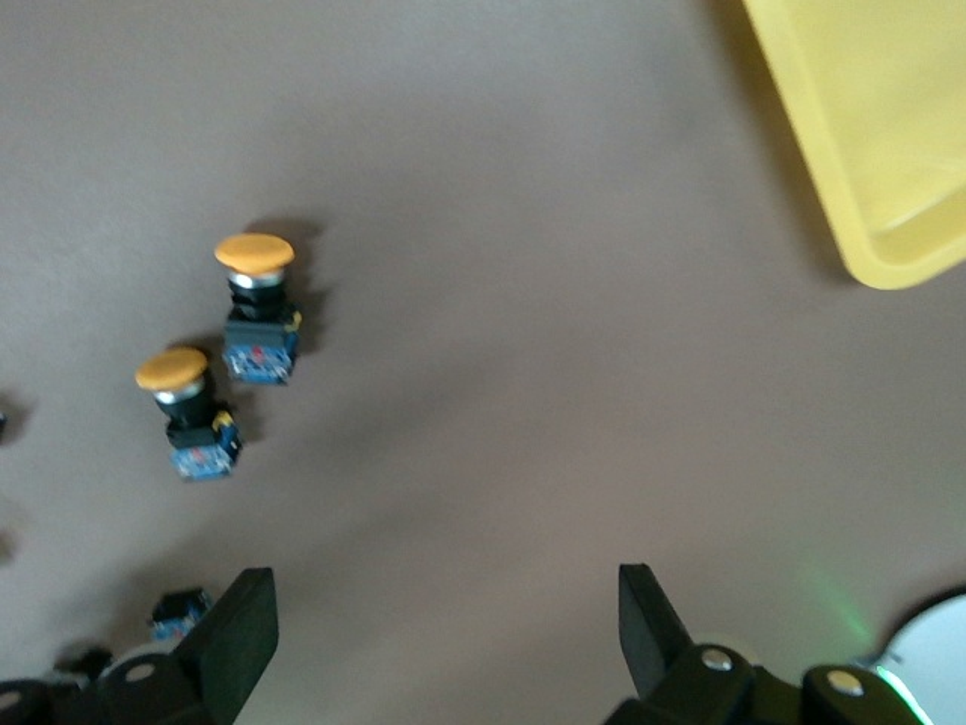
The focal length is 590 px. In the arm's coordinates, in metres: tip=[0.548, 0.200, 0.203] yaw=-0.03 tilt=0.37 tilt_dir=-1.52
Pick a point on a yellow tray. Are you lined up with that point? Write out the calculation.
Yellow tray: at (870, 71)
Where the gripper would land: (452, 300)
Gap right in the image ~ 0.220 m
Gap up in the image ~ 0.122 m
Image right, in the arm's axes = (cos(yaw), sin(yaw)) = (cos(-0.03), sin(-0.03)) = (1.000, -0.030)
Image up, in the arm's axes = (-sin(yaw), cos(yaw)) = (0.030, 1.000)
Move = gap right * image right + gap up * image up = 0.220 * (1.000, -0.030) + 0.122 * (0.030, 1.000) = (0.224, 0.115) m
Goal = tip + move = (0.548, 0.200) + (0.224, 0.115) = (0.772, 0.315) m
Distance to move = sqrt(0.224**2 + 0.115**2) = 0.252 m
Lined up (within 0.02 m)? 0.252 >= 0.02, so no
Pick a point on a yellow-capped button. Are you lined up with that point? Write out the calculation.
Yellow-capped button: at (246, 252)
Where the gripper would land: (452, 300)
Gap right in the image ~ -0.105 m
Gap up in the image ~ 0.040 m
Image right, in the arm's axes = (cos(yaw), sin(yaw)) = (cos(-0.03), sin(-0.03)) = (1.000, -0.030)
Image up, in the arm's axes = (-sin(yaw), cos(yaw)) = (0.030, 1.000)
Move = gap right * image right + gap up * image up = -0.105 * (1.000, -0.030) + 0.040 * (0.030, 1.000) = (-0.104, 0.043) m
Goal = tip + move = (0.548, 0.200) + (-0.104, 0.043) = (0.444, 0.243) m
Distance to move = sqrt((-0.104)**2 + 0.043**2) = 0.113 m
Lined up (within 0.02 m)? 0.113 >= 0.02, so no
